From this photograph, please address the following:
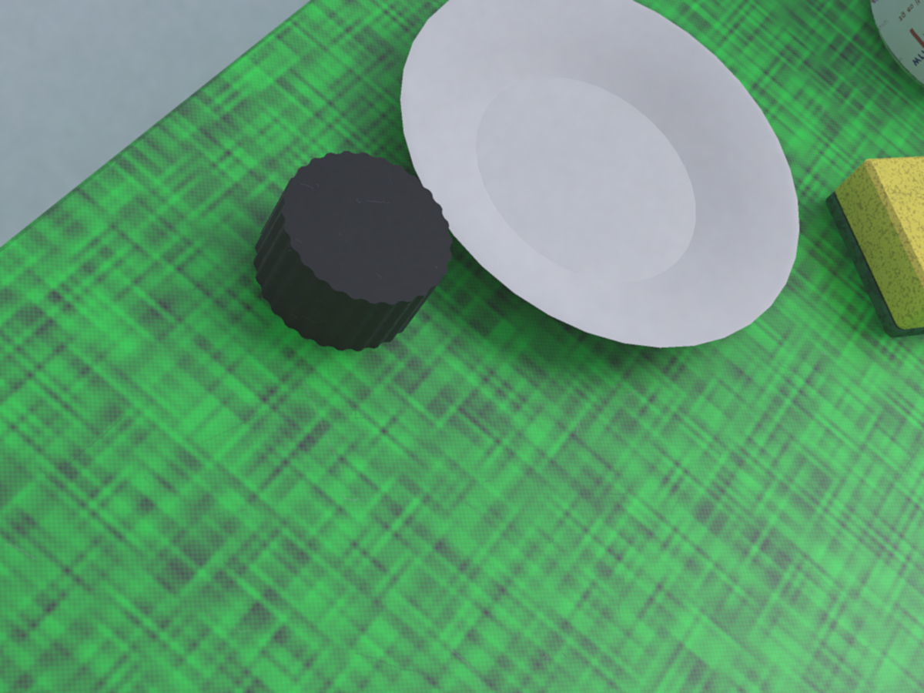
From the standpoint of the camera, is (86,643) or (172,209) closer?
(86,643)

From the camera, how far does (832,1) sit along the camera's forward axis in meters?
0.734

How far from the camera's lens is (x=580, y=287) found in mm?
582

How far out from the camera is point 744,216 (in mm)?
627

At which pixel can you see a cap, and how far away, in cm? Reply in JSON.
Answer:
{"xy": [352, 251], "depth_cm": 52.1}

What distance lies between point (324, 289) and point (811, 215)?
237 mm

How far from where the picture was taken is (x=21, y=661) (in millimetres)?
448

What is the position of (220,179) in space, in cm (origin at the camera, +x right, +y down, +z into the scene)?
(-8.1, -5.6, 55.3)

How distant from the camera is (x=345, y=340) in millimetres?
533

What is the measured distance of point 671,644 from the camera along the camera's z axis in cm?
53.4

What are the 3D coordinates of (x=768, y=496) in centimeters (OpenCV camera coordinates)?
(10.8, 5.3, 58.0)

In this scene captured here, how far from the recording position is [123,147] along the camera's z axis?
1.344m

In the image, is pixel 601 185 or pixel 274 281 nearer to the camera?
pixel 274 281

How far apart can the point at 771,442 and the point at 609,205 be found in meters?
0.106

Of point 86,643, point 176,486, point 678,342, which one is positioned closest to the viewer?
point 86,643

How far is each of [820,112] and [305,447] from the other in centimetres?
29.8

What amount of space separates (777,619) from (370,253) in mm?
185

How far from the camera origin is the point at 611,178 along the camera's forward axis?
24.42 inches
